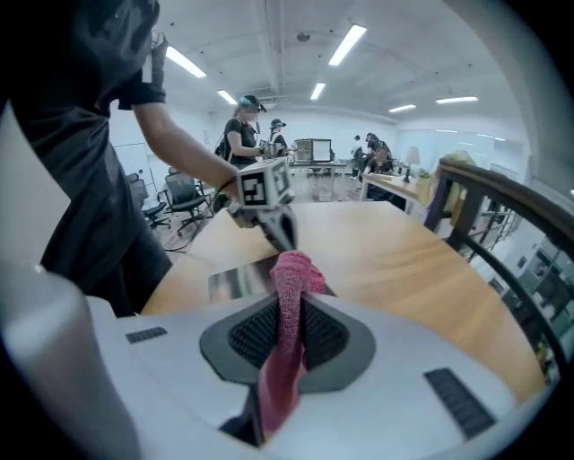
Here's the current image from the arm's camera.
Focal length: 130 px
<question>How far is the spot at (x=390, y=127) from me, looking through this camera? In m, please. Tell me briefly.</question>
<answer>Depth: 4.03m.</answer>
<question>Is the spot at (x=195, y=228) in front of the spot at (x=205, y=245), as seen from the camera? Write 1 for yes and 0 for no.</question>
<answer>0</answer>
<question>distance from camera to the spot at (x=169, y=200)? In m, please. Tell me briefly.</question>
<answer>It's roughly 1.75m from the lens.</answer>
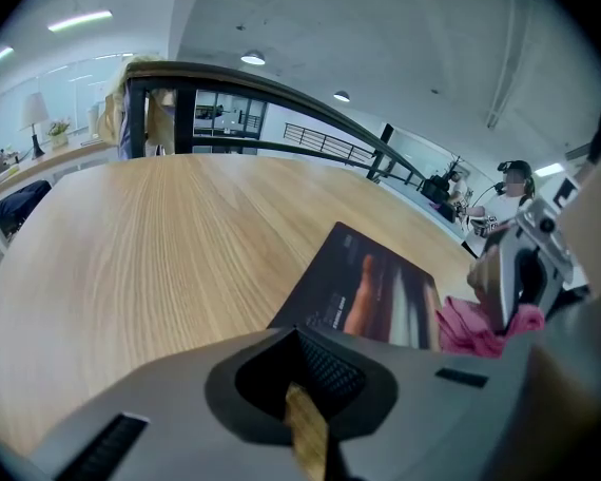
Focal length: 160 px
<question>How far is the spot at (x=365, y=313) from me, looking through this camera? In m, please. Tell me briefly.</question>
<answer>Depth: 0.14m.</answer>
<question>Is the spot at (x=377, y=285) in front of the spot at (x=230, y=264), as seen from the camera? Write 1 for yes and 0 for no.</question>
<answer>0</answer>
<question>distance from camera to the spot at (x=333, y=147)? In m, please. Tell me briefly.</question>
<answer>It's roughly 5.66m from the lens.</answer>
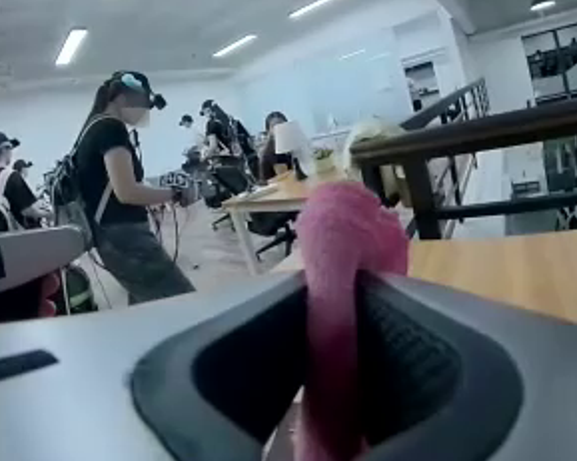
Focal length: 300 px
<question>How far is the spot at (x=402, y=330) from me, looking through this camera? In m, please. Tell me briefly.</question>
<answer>Depth: 0.08m.</answer>
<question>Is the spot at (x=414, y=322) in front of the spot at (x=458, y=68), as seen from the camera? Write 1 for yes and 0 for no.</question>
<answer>1</answer>
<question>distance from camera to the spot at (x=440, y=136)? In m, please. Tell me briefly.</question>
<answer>It's roughly 0.67m from the lens.</answer>
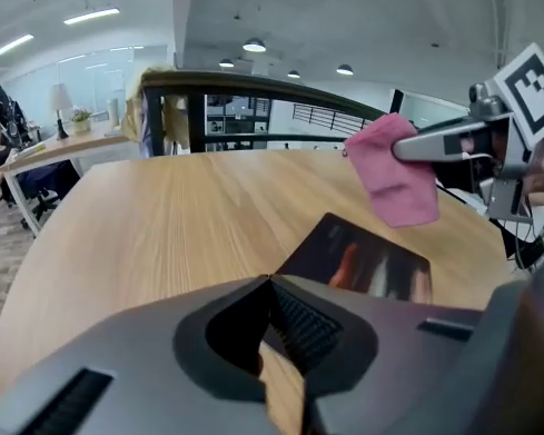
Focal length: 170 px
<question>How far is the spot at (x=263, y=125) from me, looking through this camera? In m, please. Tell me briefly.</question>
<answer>Depth: 5.90m.</answer>
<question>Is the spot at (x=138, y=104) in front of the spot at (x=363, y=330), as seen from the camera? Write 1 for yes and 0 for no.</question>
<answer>0</answer>
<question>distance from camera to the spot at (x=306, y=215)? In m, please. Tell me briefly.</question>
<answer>It's roughly 0.29m from the lens.</answer>
